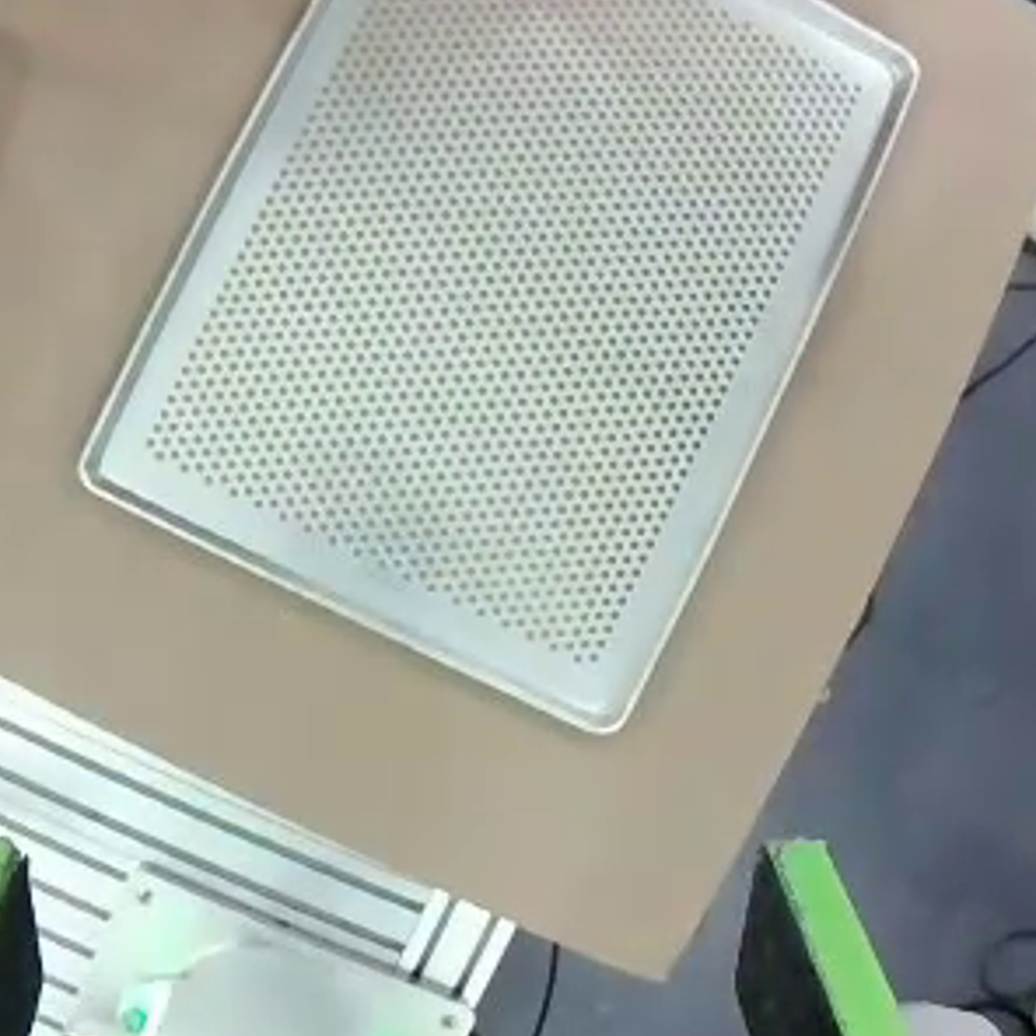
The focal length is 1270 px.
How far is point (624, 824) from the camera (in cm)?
65.0
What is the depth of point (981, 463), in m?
1.579
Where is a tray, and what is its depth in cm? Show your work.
Position in the image: (481, 320)
Edge pixels: (238, 137), (777, 397)
Size in the image = √((777 − 238)² + (397 − 137)²) = 598 px
Real size ≈ 30.9 cm
Distance = focal length × real size / size in the image = 1270 × 30.9 / 598 = 65.6 cm
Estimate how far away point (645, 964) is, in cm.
65.4
